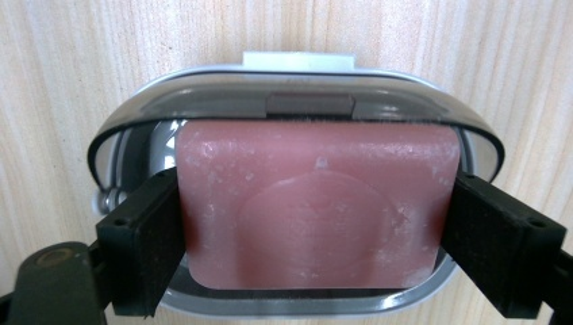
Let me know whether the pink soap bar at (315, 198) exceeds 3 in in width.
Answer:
No
